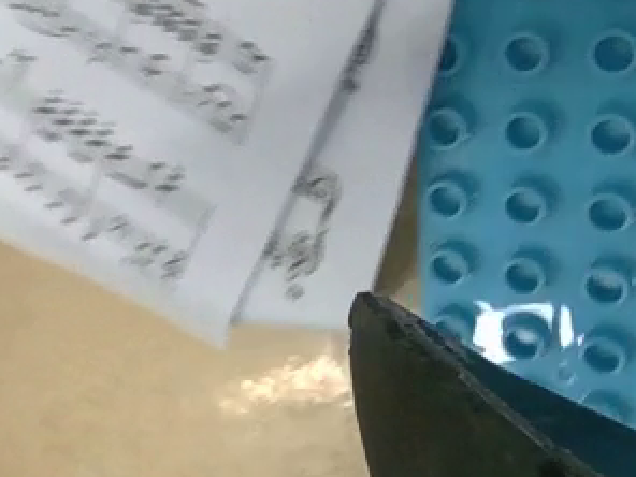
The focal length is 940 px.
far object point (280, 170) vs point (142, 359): Point (142, 359).
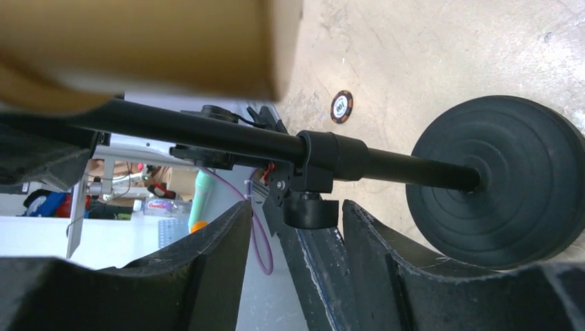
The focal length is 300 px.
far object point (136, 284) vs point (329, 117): Point (329, 117).
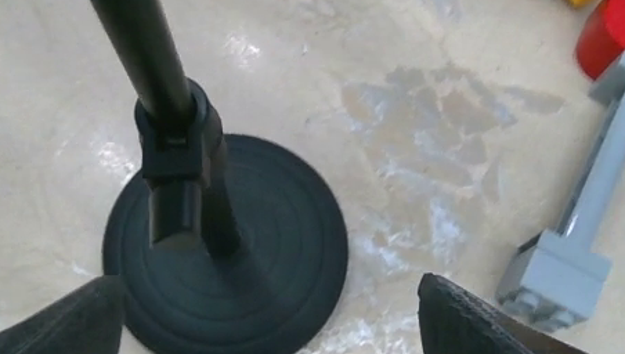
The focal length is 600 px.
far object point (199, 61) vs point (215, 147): Point (199, 61).
